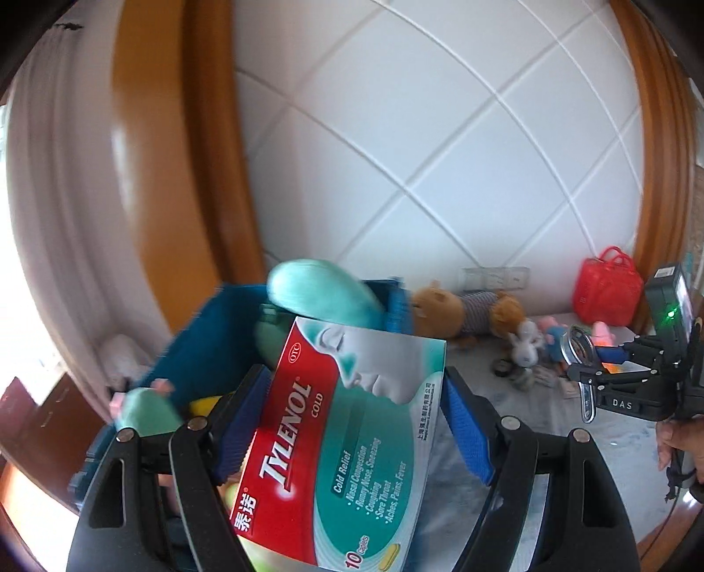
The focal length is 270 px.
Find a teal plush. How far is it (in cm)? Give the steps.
Position in the image: (317, 295)
Endpoints: (267, 280), (378, 300)
Apparent size = sqrt((378 - 267)**2 + (300 - 280)**2) = 113 px
Real size ~ 20.7 cm
Distance from the camera = focal length * real size / apparent size = 270 * 20.7 / 113 = 49.5 cm
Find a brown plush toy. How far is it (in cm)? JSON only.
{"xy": [445, 308], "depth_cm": 70.1}
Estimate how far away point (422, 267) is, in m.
0.827
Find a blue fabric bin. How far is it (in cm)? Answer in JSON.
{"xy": [207, 343], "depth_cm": 48.7}
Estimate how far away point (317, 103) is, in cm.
59.0
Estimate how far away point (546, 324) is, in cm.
66.3
